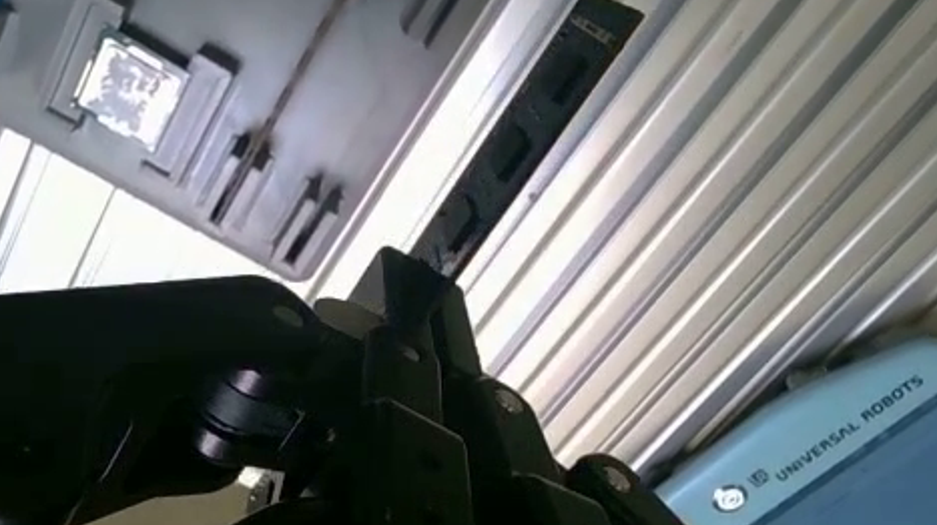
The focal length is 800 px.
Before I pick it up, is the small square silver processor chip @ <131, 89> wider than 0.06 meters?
nope
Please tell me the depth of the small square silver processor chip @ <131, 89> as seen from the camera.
The depth is 316 millimeters.
